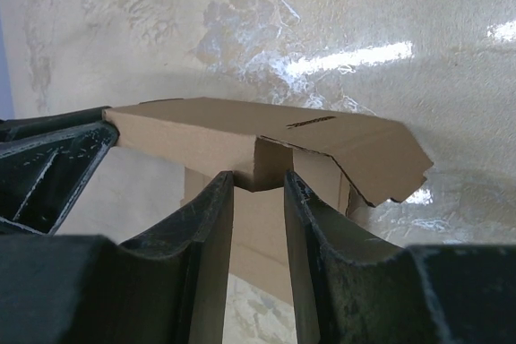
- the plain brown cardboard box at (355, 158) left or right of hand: Right.
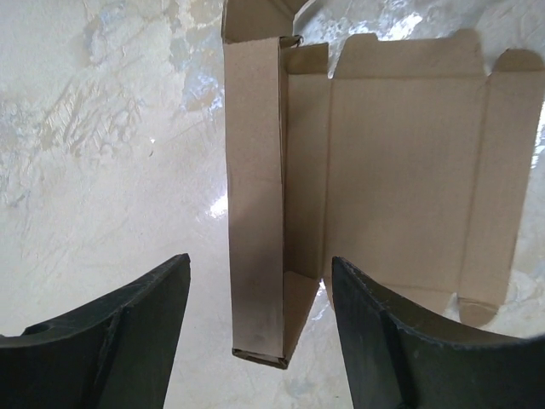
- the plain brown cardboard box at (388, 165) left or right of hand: Right.
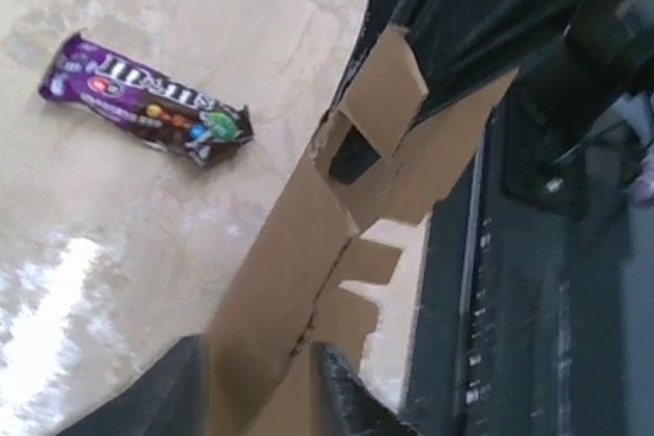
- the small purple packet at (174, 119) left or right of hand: Left.
